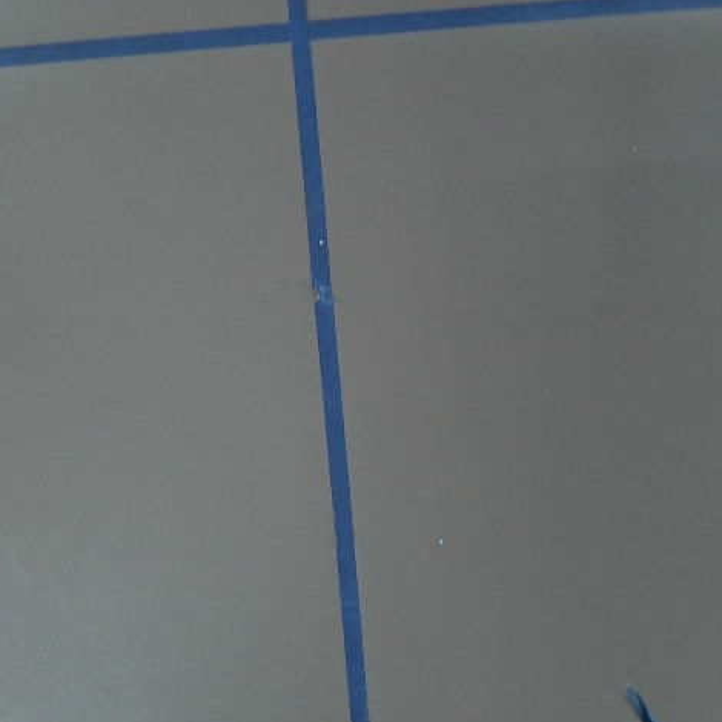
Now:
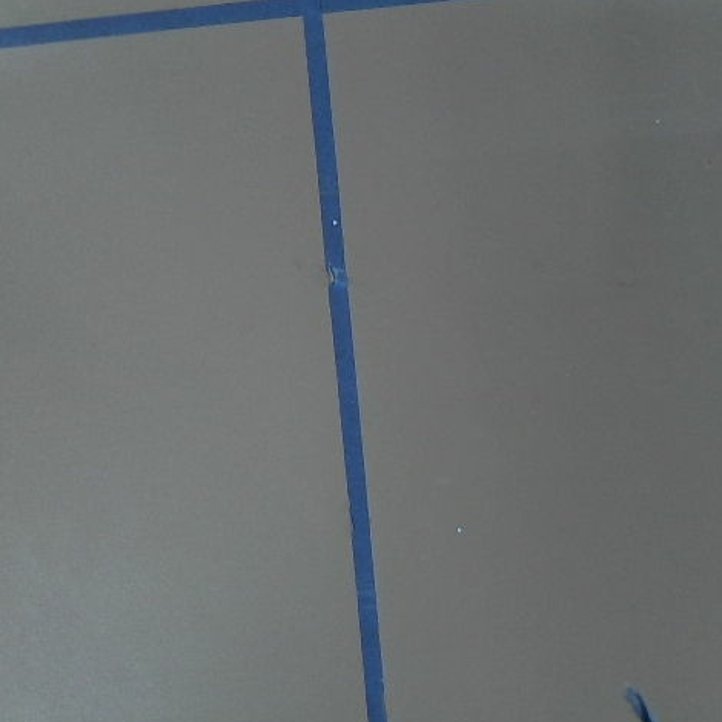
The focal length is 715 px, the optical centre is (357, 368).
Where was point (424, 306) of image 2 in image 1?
[408, 323]
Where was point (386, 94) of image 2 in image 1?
[371, 118]
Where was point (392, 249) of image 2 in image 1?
[377, 268]
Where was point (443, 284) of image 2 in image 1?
[426, 302]
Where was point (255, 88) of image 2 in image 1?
[245, 112]
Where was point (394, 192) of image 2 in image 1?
[379, 213]
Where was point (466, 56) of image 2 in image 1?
[449, 81]
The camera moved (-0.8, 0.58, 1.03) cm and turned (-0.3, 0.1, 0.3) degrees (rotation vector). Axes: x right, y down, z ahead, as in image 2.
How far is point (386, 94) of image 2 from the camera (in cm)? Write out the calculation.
Same point in image 1: (371, 118)
Lens distortion: small
With the camera's turn undone = (371, 118) rotated by (0.3, -0.1, -0.3) degrees = (368, 114)
Parallax in y = 114 − 94 = 20 px
Pixels from centre = 114 − 368 = -254 px
Depth = (focal length × move down − pixels from centre × move ahead) / parallax = (715 × 0.58 − (-254) × 1.03) / 20 = (414.7 − (-261.62)) / 20 = 676.32 / 20 = 33.8 cm
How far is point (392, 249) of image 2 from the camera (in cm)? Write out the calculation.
Same point in image 1: (377, 268)
Lens distortion: small
With the camera's turn undone = (377, 268) rotated by (0.3, -0.1, -0.3) degrees = (375, 264)
Parallax in x = 375 − 392 = -17 px
Pixels from centre = 375 − 357 = 18 px
Depth = (focal length × move right − pixels from centre × move ahead) / parallax = (715 × (-0.8) − 18 × 1.03) / (-17) = (-572 − 18.54) / (-17) = -590.54 / (-17) = 34.7 cm
